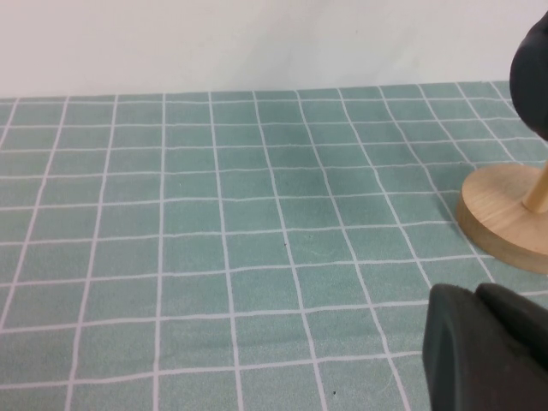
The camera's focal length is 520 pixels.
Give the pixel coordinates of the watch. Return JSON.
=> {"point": null}
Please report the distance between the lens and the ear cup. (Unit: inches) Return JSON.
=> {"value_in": 12.2}
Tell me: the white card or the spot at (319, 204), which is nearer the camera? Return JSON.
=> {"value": null}
